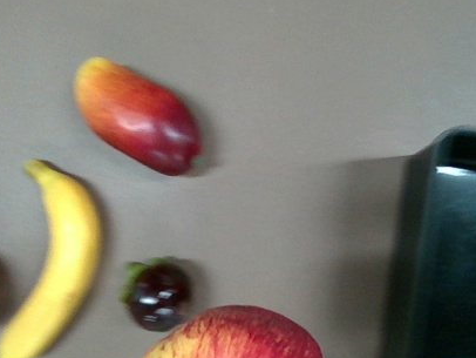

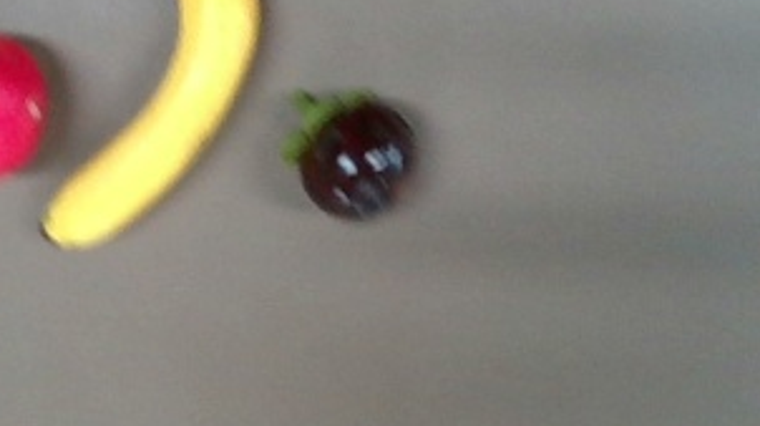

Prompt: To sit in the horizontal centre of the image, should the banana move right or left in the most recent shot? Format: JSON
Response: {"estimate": "right"}

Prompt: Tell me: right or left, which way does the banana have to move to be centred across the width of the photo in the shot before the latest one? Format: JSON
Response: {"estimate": "right"}

